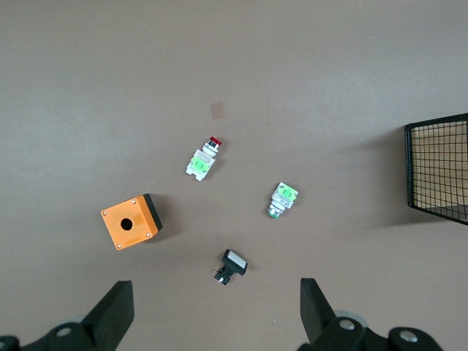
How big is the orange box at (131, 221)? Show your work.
Physical span: about 9.1 cm
Edge pixels: (108, 231), (156, 212)
Apparent span = sqrt((156 - 108)^2 + (231 - 212)^2) = 52 px
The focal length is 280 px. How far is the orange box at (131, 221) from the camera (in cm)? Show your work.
Distance from the camera = focal length * physical span / apparent span = 280 * 9.1 / 52 = 49.0 cm
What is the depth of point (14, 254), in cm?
57.4
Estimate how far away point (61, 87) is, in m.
0.54
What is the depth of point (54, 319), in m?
0.58
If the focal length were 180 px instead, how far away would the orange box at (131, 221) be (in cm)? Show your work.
Distance from the camera = focal length * physical span / apparent span = 180 * 9.1 / 52 = 31.5 cm
